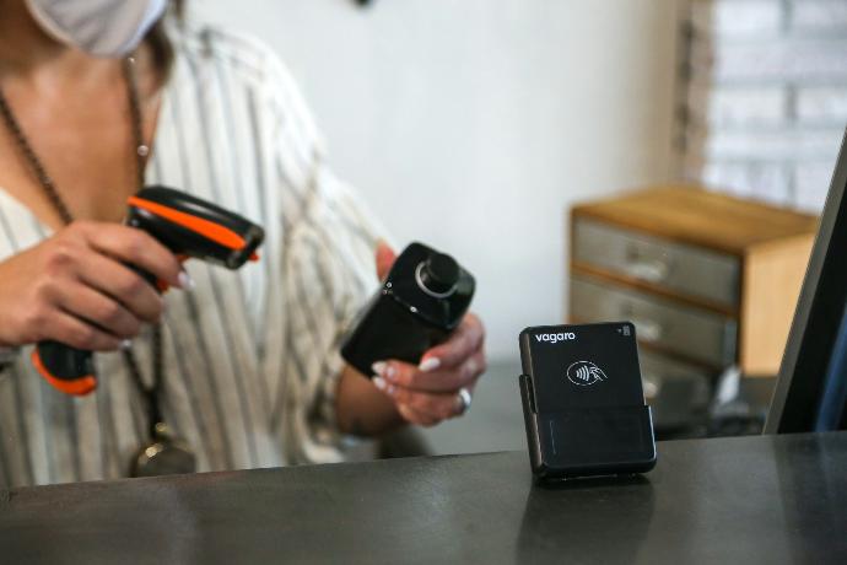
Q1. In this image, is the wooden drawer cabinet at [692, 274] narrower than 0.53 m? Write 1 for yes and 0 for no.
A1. 1

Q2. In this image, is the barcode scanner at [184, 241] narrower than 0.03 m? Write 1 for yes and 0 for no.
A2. 0

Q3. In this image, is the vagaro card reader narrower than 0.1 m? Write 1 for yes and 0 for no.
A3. 1

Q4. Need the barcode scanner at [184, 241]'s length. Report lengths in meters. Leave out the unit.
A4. 0.18

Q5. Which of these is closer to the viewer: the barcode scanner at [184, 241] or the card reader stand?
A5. card reader stand

